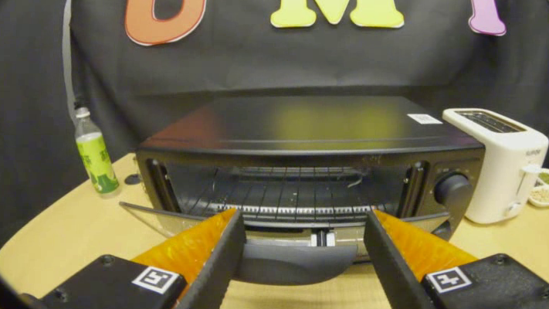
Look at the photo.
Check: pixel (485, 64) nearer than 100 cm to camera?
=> yes
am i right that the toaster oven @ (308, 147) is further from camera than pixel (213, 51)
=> no
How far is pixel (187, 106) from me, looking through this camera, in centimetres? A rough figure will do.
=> 61 cm from the camera.
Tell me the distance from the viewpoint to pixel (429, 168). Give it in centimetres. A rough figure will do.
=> Looks like 17 cm.
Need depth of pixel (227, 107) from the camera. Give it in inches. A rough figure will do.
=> The depth is 13 in.
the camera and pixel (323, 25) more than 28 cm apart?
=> yes
